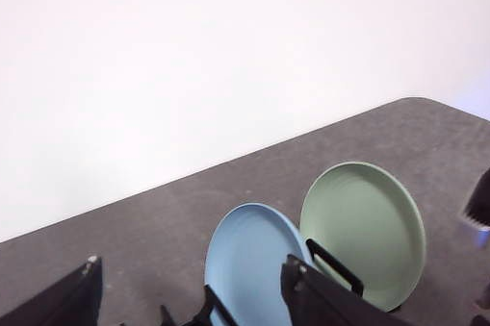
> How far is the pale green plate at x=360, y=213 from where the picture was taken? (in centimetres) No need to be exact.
The depth of the pale green plate at x=360, y=213 is 60 cm.
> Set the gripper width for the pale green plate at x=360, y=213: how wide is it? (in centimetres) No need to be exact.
Measured across, the pale green plate at x=360, y=213 comes to 18 cm.
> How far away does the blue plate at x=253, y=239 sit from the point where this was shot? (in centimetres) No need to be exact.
The blue plate at x=253, y=239 sits 57 cm from the camera.
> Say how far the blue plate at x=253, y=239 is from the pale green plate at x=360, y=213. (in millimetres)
The segment joining the blue plate at x=253, y=239 and the pale green plate at x=360, y=213 has a length of 153 mm.
